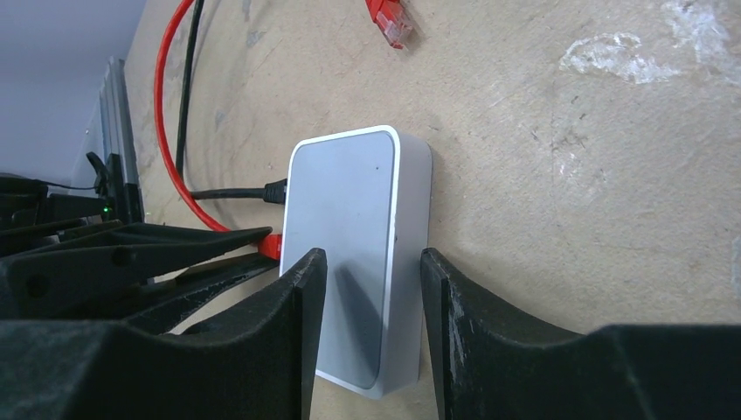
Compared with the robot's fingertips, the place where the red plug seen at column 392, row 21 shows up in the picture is higher.
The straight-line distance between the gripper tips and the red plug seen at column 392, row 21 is 116 mm.
